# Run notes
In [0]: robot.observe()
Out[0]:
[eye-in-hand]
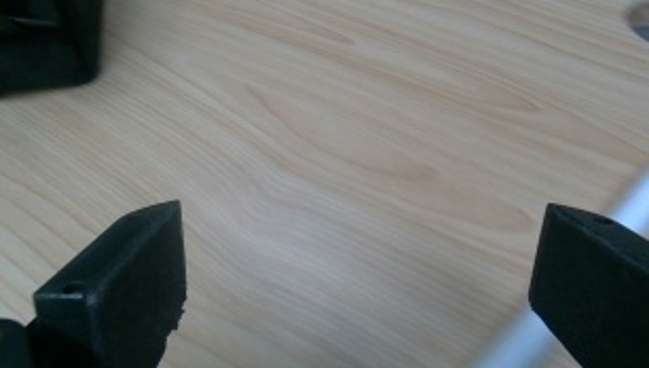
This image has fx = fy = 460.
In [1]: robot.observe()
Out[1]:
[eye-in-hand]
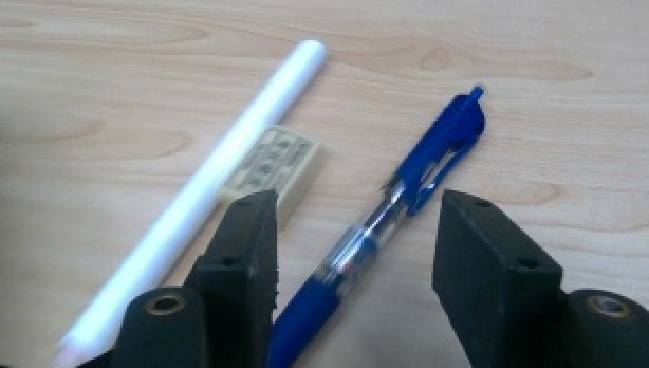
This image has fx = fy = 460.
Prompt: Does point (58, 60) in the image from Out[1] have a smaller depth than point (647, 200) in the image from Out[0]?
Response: no

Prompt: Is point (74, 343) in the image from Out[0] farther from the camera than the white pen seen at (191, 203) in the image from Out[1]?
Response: no

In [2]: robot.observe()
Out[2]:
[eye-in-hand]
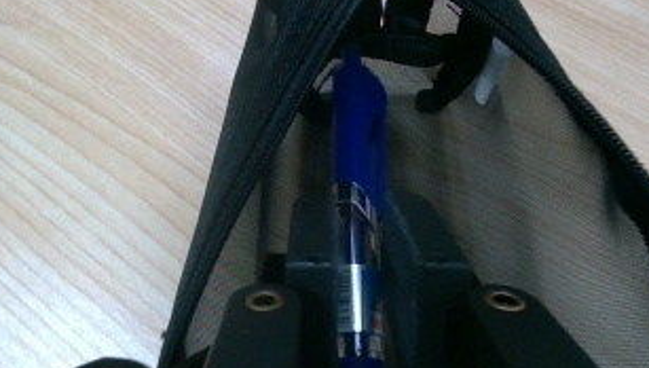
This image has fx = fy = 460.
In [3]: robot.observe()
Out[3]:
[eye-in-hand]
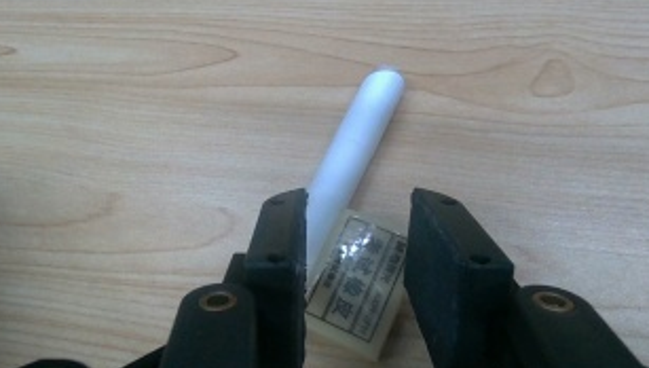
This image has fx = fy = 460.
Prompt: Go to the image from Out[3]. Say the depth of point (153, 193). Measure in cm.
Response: 14.6 centimeters

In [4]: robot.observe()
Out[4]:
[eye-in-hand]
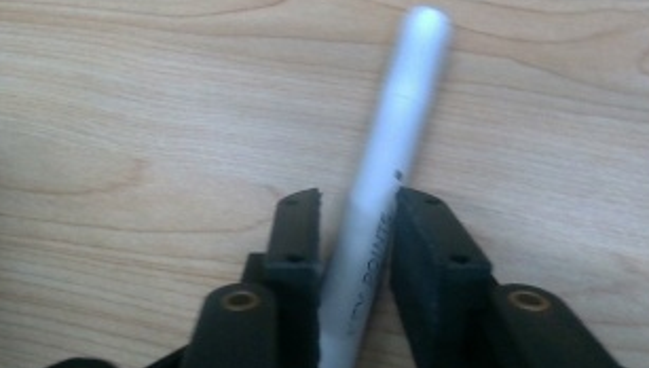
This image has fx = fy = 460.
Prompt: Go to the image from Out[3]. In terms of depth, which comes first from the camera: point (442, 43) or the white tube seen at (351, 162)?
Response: the white tube seen at (351, 162)

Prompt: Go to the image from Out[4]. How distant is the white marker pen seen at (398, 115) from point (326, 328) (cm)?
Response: 5.2 centimeters

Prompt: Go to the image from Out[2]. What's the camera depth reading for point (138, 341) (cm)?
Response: 14.3 centimeters

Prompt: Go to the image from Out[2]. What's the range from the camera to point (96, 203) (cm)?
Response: 16.2 centimeters

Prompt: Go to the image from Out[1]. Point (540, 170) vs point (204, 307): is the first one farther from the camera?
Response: yes

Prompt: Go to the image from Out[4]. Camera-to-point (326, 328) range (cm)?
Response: 8.6 centimeters

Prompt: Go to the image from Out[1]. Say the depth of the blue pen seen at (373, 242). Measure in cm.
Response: 13.9 centimeters

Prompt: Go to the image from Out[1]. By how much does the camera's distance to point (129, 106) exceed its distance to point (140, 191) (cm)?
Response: 2.7 centimeters

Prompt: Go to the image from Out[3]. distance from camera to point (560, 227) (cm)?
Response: 12.2 centimeters

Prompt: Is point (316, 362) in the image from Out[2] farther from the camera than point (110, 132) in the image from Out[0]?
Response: no

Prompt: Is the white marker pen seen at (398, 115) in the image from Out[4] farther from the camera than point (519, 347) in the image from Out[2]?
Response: yes

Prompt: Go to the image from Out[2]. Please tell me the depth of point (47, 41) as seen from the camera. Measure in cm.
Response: 19.1 centimeters

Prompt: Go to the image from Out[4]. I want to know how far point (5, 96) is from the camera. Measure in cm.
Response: 14.2 centimeters

